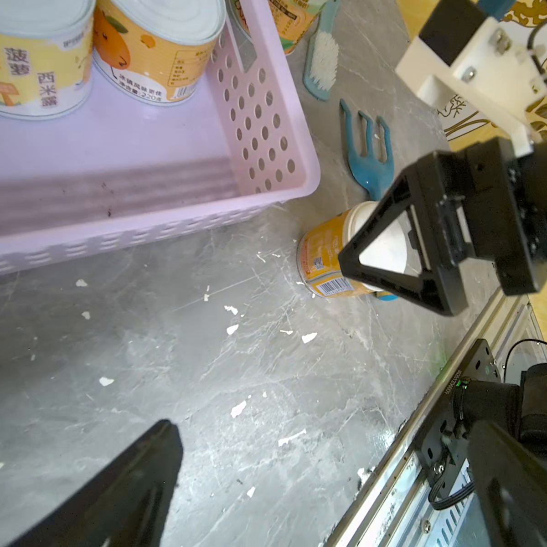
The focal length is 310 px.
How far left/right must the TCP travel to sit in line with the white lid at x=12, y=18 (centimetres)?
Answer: left: 13.4
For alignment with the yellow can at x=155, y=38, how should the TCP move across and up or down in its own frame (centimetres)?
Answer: left: 9.5, then up: 11.8
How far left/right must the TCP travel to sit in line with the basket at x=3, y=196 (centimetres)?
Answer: left: 17.3
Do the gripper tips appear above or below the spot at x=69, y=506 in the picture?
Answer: above
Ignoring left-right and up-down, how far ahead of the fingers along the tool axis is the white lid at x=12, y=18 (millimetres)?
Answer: 102
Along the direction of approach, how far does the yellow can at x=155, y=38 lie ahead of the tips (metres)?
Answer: 0.151
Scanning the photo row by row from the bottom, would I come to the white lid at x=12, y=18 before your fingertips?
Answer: no
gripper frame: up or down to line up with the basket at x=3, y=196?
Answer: up
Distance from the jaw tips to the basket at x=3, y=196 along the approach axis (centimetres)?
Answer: 10.3
